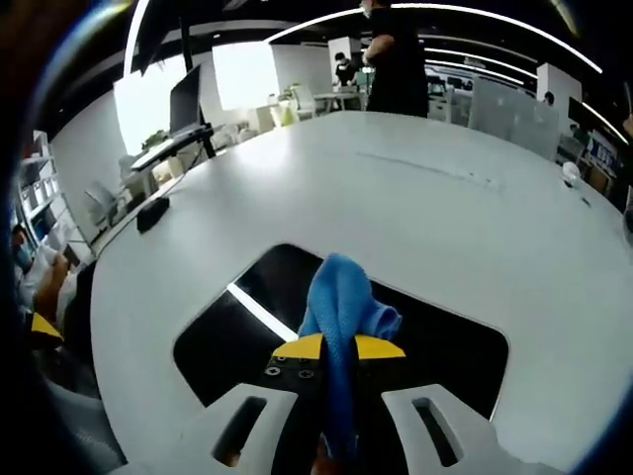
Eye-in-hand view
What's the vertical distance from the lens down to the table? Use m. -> 0.14 meters
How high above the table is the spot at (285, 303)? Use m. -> 0.00 meters
